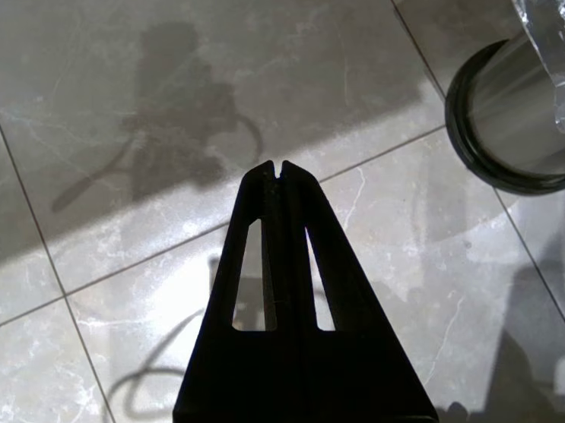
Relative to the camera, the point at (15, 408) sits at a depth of 63.1 centimeters.
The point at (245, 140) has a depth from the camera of 72.2 centimeters.
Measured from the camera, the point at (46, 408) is 63.4 centimeters away.
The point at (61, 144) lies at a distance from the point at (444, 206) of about 55.8 centimeters.
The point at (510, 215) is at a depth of 73.7 centimeters.
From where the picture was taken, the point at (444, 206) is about 73.1 centimeters away.
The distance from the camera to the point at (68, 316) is 65.4 centimeters.
